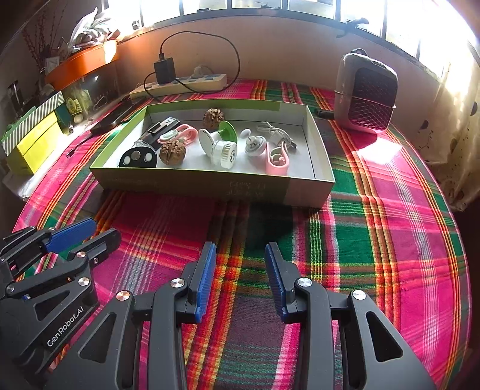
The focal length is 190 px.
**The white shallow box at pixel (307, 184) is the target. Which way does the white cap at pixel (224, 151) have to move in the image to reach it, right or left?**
right

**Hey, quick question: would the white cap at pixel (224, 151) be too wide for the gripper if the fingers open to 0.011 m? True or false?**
true

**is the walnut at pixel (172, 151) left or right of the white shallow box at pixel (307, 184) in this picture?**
left

